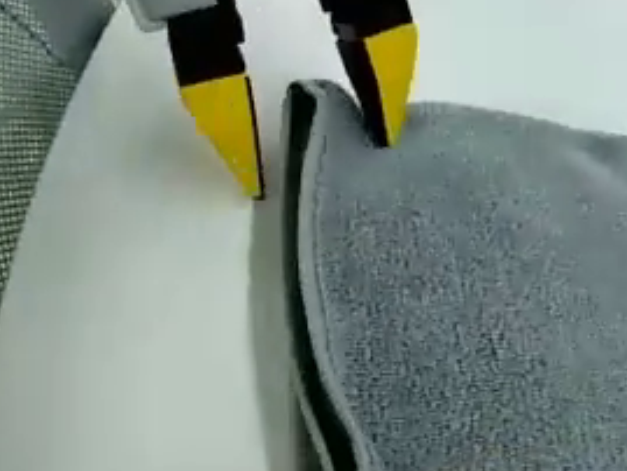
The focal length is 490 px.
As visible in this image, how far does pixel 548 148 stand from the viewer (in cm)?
20.0

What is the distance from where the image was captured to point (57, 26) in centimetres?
22.0

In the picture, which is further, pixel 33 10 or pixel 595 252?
pixel 33 10

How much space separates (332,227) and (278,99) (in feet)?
0.26

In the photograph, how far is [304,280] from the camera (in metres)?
0.15

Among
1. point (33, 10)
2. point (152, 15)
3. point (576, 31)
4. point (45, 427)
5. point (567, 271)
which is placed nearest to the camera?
point (45, 427)

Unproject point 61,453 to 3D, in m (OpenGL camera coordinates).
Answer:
(-0.073, -0.061, -0.118)

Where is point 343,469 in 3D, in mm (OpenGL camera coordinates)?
(7, -58, -113)

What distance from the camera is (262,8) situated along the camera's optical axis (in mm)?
266

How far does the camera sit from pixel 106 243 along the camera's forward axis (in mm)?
161

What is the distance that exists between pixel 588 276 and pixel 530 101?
0.401ft

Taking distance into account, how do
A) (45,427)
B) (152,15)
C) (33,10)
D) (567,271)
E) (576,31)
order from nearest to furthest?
(45,427) < (152,15) < (567,271) < (33,10) < (576,31)

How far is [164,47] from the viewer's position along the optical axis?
0.23 metres

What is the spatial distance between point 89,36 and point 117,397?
0.21 m

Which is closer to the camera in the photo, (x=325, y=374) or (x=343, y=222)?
(x=325, y=374)

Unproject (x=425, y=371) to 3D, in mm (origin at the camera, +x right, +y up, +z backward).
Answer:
(32, -39, -137)

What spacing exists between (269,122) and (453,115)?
8.0 cm

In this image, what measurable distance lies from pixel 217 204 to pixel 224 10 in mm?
68

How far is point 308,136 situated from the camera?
7.00 inches

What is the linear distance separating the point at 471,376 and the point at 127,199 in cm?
13.3

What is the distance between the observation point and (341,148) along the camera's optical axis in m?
0.18

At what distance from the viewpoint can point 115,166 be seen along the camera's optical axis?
0.597 ft
